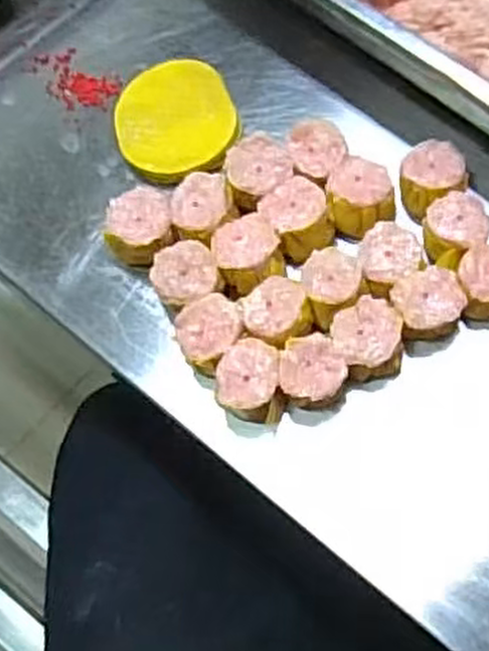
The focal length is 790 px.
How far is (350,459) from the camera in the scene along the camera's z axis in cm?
57.2

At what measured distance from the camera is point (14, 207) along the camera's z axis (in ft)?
1.66

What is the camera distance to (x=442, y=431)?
0.58m

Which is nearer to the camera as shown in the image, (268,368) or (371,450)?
(268,368)

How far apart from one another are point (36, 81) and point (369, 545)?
0.39 metres

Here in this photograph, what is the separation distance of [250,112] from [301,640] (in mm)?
336

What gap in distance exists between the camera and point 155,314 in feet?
1.56

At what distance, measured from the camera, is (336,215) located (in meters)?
0.45

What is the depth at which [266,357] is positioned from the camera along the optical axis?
0.42 metres

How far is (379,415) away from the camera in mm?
584

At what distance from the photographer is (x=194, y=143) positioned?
49.8cm

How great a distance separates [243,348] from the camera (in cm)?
42.3

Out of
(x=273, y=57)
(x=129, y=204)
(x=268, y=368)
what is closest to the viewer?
(x=268, y=368)

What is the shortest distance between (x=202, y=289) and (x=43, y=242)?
0.379ft

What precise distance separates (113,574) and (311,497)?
0.472ft

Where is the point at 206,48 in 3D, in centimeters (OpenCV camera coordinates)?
(-2.4, -18.4, 53.5)

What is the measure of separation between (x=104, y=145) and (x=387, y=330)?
0.742ft

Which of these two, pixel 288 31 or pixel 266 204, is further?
pixel 288 31

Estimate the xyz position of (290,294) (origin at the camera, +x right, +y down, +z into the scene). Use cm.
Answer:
(2.5, -1.6, 42.9)

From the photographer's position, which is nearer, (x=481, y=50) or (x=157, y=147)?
(x=481, y=50)

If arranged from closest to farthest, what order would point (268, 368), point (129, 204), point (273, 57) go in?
1. point (268, 368)
2. point (129, 204)
3. point (273, 57)

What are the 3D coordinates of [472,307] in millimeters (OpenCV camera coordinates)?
(124, -10, 421)

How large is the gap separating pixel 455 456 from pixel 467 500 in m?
0.03
